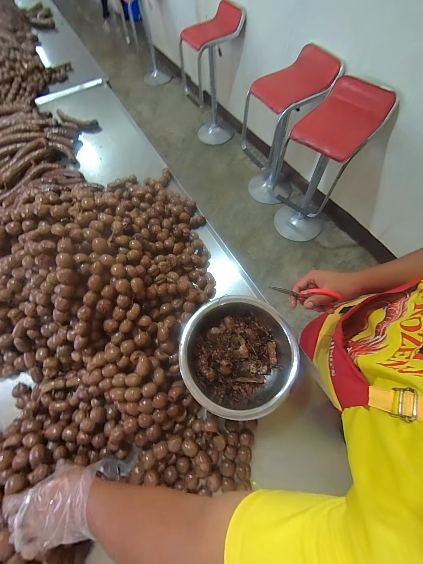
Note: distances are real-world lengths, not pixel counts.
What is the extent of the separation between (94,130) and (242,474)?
152.3 centimetres

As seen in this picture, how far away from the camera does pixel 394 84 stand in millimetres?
1101

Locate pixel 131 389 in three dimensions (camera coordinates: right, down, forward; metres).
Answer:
(-0.186, 0.250, 0.525)

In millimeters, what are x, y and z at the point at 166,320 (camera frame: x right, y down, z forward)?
(-119, 102, 594)

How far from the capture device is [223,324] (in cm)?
64.8

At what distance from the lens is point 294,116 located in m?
1.392

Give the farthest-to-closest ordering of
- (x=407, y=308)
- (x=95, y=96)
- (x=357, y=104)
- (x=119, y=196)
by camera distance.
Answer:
(x=95, y=96) → (x=357, y=104) → (x=119, y=196) → (x=407, y=308)

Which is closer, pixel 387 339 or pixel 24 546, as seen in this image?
pixel 387 339

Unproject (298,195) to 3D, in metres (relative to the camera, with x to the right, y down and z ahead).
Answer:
(0.776, -0.776, 2.005)

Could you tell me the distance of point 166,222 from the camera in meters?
0.787

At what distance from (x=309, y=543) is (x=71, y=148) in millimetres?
1426

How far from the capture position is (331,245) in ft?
5.632

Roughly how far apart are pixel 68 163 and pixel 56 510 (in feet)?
3.923

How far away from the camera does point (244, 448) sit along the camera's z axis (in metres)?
0.530

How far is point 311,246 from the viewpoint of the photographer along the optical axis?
173.1cm

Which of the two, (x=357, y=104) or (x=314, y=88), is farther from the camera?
(x=314, y=88)

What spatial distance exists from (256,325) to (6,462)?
0.659 meters

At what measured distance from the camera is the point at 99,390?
54.7 cm

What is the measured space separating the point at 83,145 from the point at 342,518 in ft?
4.772

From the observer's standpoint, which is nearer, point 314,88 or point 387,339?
point 387,339

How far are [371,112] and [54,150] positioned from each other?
1524 mm

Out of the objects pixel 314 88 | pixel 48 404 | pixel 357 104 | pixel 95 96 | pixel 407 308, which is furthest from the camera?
pixel 314 88

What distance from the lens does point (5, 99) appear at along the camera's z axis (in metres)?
1.237
